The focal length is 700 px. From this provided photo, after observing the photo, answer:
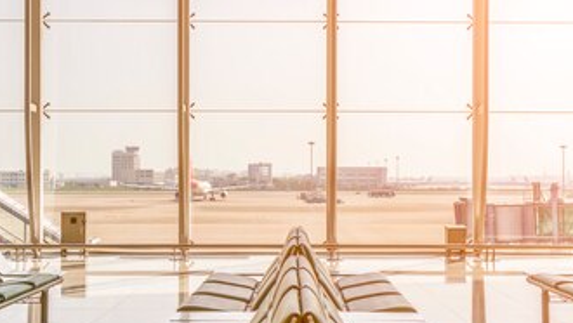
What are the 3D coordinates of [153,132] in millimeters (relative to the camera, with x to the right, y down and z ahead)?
(-2046, -433, 10907)

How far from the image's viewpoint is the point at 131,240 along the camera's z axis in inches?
434

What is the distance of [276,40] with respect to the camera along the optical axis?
10.9 meters

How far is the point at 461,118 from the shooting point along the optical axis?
428 inches

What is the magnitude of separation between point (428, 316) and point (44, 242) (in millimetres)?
6842

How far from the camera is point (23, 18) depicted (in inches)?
430

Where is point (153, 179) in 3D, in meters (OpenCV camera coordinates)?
(-2.08, 0.29, 11.06)

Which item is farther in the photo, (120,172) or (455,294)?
(120,172)

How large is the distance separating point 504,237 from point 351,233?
2486 mm

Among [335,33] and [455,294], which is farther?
[335,33]

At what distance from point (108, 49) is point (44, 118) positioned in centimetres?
145

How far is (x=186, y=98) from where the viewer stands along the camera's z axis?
10.9 m

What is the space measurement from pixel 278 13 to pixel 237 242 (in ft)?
11.8

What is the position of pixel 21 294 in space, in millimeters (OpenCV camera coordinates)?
(-2090, 1051, 5521)

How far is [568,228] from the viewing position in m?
11.5

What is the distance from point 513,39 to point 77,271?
7.41m

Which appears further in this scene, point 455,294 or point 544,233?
point 544,233

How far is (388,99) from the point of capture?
1080 cm

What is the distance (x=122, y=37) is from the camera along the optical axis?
10.9 metres

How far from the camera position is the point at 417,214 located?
12.4 metres

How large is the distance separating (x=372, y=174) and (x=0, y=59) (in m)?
5.99
